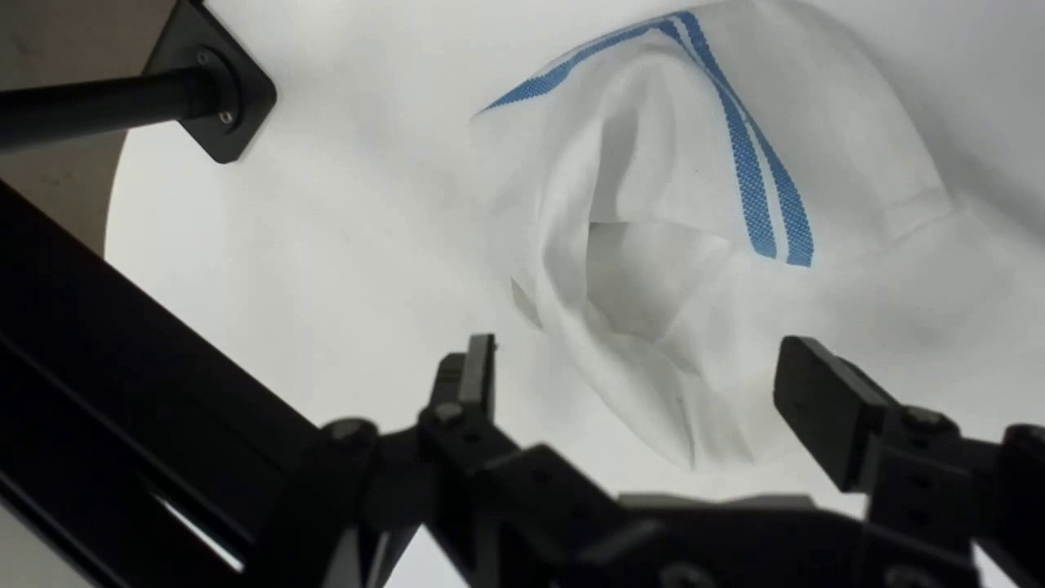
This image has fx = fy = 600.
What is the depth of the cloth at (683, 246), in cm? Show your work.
Physical span ≈ 22.2 cm
Endpoints: (508, 295), (938, 177)
Span in the image = sqrt((938 - 508)^2 + (295 - 177)^2) = 446 px
Distance from the camera = focal length * physical span / span in the image = 600 * 22.2 / 446 = 29.9 cm
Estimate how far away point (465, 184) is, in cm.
35.1
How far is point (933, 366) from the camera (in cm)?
28.8
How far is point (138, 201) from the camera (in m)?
0.48
